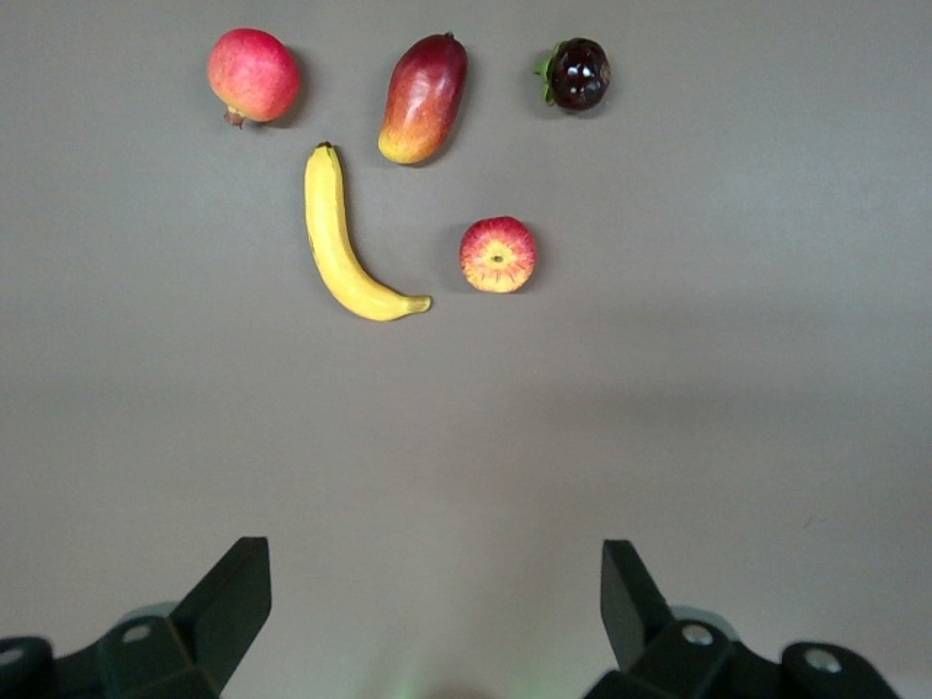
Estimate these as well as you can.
The in-plane displacement between the gripper axis and the banana at x=351, y=284 amounts to 4.3 in left and 3.9 in up.
Depth aside, aligning with the apple at x=497, y=246 needs a move of 1.4 in right and 5.2 in up.
Projected onto the approach axis, the distance from the fingertips to the apple at x=497, y=246 comes to 14.8 in.
Along the gripper's pointing direction, the banana at x=351, y=284 lies ahead of the fingertips by 16.2 in.
